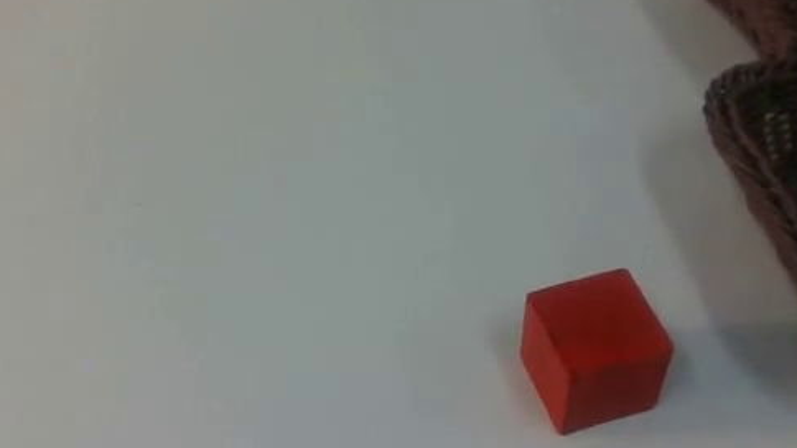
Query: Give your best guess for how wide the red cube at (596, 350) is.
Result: About 0.068 m across.
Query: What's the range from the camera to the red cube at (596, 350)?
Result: Approximately 0.434 m.
